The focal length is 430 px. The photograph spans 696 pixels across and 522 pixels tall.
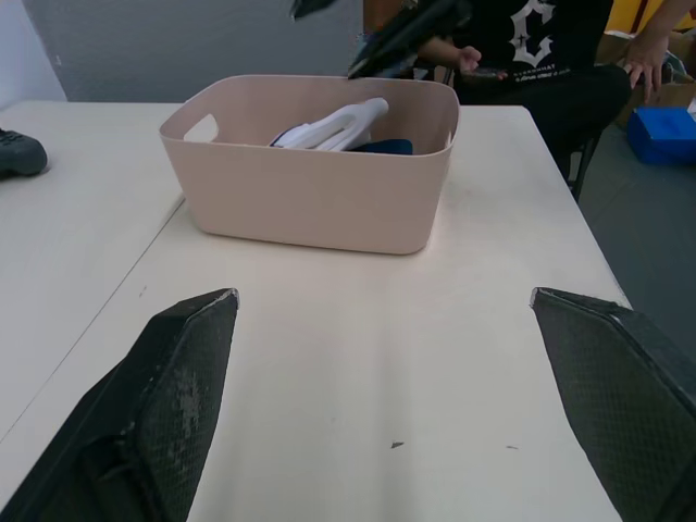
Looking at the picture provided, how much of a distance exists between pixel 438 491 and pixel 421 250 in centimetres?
19.9

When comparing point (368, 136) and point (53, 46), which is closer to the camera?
point (368, 136)

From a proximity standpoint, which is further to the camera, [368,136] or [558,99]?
[558,99]

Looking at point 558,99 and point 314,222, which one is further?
point 558,99

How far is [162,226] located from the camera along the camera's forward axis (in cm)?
40.3

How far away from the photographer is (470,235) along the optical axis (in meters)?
0.380

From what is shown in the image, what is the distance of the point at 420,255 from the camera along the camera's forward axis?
363mm

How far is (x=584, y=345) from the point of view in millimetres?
79

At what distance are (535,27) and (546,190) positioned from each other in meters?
0.664

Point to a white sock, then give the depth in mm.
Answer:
(338, 122), 377 mm

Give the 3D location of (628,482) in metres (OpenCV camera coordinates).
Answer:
(0.045, 0.036, 0.068)

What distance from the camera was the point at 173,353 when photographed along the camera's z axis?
65 millimetres

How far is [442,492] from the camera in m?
0.213

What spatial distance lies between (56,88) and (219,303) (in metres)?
0.947

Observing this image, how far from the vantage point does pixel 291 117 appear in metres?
0.442

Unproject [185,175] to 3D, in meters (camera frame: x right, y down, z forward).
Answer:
(-0.124, -0.064, 0.325)

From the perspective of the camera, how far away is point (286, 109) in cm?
43.6

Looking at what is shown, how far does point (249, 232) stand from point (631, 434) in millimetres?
320
